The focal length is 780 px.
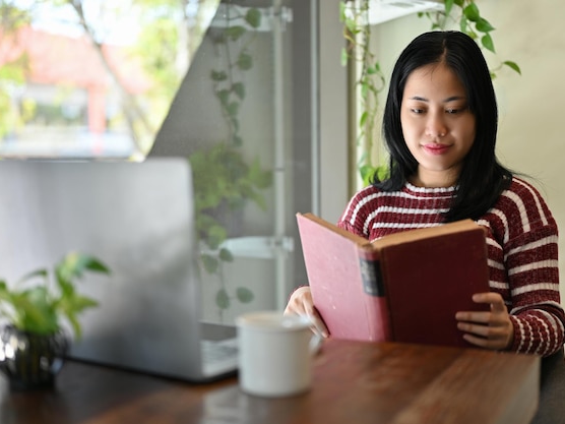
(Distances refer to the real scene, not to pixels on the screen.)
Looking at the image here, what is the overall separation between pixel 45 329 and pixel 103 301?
0.35ft

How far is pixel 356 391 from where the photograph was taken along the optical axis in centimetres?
84

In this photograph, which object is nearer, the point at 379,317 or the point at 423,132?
the point at 379,317

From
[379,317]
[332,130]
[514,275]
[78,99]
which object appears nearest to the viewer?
[379,317]

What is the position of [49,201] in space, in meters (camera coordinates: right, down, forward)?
(-0.29, -0.01, 0.98)

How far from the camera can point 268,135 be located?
82.3 inches

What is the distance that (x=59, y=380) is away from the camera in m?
0.91

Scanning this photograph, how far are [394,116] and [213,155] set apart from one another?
0.50 metres

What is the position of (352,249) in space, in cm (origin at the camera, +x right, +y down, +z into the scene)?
(10, 5, 109)

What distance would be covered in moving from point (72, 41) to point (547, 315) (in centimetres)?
303

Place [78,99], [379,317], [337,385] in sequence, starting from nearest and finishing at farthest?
[337,385] < [379,317] < [78,99]

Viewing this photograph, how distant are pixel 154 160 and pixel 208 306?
0.88m

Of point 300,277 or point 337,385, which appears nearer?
point 337,385

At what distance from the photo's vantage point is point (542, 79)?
6.09ft

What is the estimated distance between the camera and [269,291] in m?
2.07

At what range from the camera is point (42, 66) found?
377 centimetres

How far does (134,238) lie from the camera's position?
0.90 m

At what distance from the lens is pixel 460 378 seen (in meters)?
0.88

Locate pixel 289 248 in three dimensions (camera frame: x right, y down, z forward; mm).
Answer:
(18, 100, 2122)

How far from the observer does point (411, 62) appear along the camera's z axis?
1558 millimetres

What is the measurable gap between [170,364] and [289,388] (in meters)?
0.15

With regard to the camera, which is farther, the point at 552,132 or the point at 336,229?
the point at 552,132

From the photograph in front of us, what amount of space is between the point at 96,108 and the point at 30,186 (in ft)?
11.7
